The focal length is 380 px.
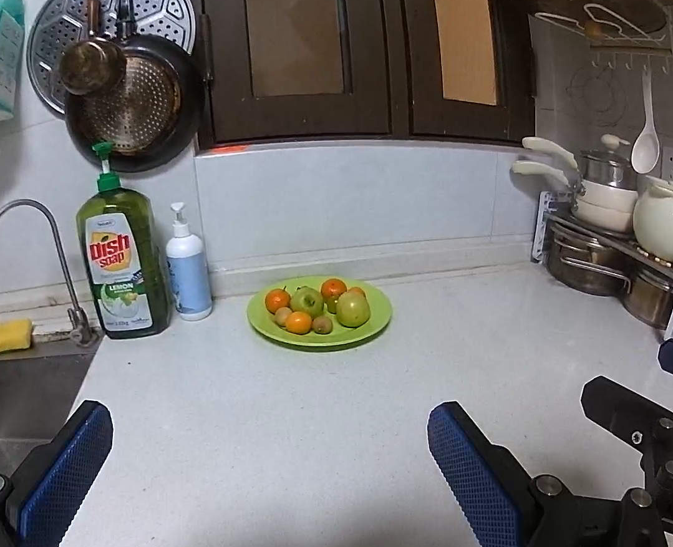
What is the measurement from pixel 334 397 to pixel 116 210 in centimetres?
37.4

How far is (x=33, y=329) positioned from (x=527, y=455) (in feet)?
2.570

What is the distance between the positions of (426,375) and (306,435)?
0.176 meters

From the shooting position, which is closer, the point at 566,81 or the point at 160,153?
the point at 160,153

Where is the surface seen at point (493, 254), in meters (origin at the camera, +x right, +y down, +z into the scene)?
(0.351, -0.046, 0.801)

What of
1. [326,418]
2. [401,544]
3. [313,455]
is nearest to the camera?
[401,544]

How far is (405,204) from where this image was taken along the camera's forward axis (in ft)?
2.349

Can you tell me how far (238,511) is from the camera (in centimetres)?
27.4

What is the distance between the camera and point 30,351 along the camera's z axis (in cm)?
49.5

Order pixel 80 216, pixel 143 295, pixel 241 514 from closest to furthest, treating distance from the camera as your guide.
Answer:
1. pixel 241 514
2. pixel 80 216
3. pixel 143 295

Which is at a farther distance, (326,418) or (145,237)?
(145,237)

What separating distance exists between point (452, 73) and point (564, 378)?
62.9 cm

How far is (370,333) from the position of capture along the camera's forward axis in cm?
52.1

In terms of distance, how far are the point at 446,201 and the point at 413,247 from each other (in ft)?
0.381

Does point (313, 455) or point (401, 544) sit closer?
point (401, 544)

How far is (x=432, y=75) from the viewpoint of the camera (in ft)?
2.303

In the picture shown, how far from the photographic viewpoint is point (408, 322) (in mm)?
583

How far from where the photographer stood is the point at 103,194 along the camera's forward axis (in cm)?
45.8

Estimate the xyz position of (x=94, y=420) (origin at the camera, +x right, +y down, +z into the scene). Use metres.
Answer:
(-0.066, 0.041, 0.085)

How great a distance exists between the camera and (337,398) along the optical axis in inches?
16.55

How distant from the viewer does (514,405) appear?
0.403 meters

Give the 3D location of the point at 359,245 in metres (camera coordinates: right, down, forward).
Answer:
(0.044, -0.053, 0.720)

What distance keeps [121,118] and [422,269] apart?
608 mm
